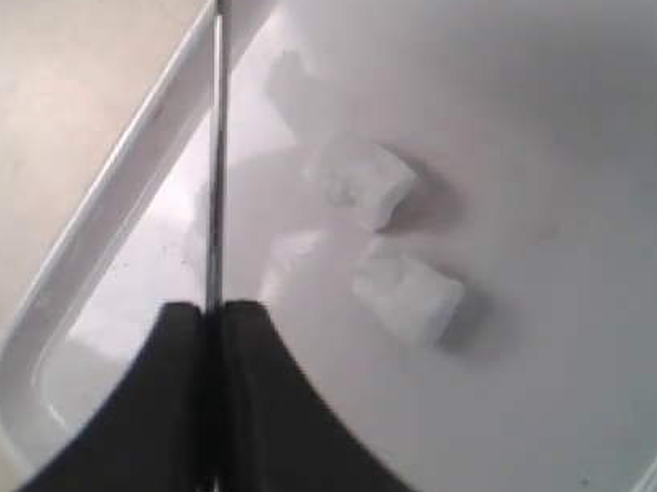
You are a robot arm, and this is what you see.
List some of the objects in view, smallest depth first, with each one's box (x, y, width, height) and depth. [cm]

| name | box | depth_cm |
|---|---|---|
| white cube | [353, 238, 111, 109] | 22.3 |
| white cube | [305, 134, 112, 98] | 23.9 |

